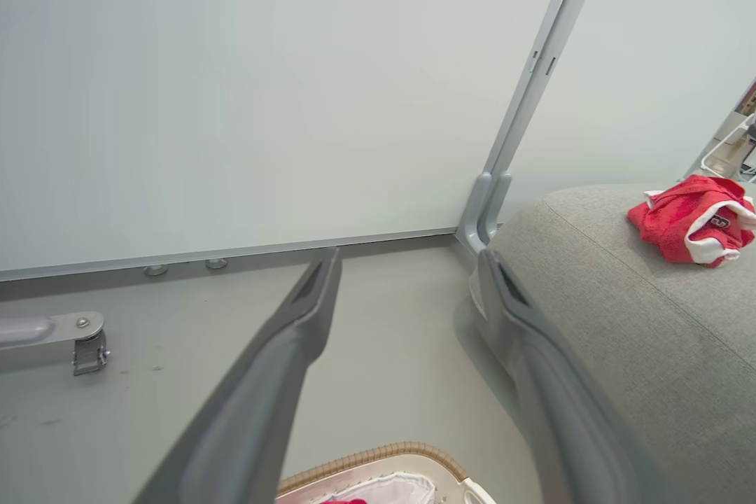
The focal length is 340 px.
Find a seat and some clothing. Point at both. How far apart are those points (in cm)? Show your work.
Seat: at (708, 345), depth ≈ 34.3 cm
Clothing: at (696, 218), depth ≈ 36.2 cm
Gap across the image ≈ 13.5 cm
Depth gap = 36.2 − 34.3 = 1.9 cm
Straight-line distance = √(gap across the image² + depth gap²) = √(13.5² + 1.9²) = 13.6 cm
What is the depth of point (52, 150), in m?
0.408
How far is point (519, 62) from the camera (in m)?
0.646
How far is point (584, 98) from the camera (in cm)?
77.7
